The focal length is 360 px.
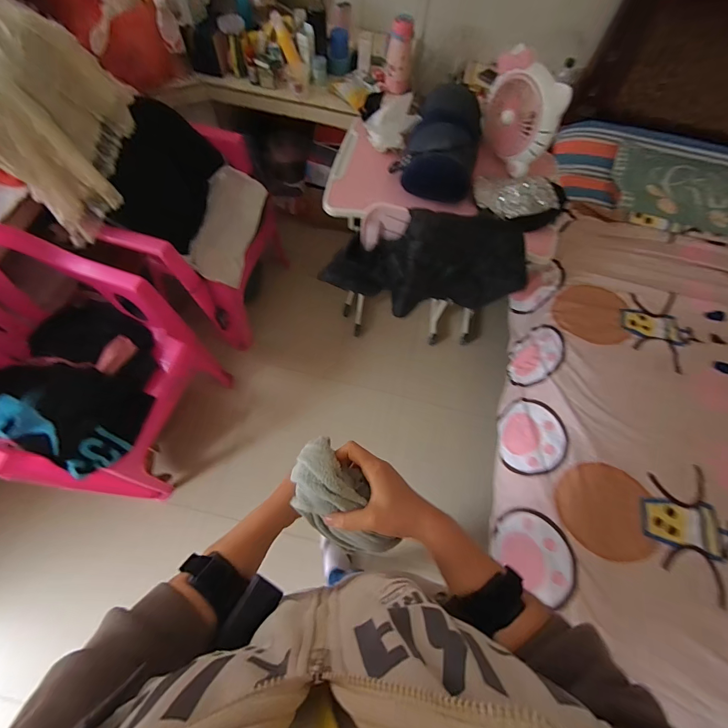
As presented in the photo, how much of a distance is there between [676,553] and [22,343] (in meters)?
1.792

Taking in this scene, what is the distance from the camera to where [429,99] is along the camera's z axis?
1082 millimetres

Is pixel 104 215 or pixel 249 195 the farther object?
pixel 249 195

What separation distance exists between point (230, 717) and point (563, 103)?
1.231 metres

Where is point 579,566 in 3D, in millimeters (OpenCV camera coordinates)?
(504, 474, 855)

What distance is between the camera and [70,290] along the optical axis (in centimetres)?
122.3

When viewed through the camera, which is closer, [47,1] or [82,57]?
[82,57]

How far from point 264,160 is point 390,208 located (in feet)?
3.511

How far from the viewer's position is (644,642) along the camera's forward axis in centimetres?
80.8

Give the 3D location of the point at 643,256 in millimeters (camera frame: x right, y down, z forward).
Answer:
(950, -366, 1234)

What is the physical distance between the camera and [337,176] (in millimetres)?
1060

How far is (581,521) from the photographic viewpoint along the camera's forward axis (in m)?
0.901

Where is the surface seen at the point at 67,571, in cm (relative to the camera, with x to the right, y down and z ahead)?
(-116.2, 81.2, 143.1)

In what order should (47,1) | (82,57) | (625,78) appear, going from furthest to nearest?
(625,78) → (47,1) → (82,57)

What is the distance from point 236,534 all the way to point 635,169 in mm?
1717

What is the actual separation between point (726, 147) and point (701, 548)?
1.410m

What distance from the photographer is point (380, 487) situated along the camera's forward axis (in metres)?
0.408

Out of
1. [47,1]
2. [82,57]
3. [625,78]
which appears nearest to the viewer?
[82,57]

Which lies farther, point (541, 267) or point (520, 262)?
point (541, 267)

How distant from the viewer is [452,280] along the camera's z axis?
0.989 metres

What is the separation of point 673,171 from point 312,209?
55.15 inches

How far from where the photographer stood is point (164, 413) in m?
1.042

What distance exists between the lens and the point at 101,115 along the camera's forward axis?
37.85 inches
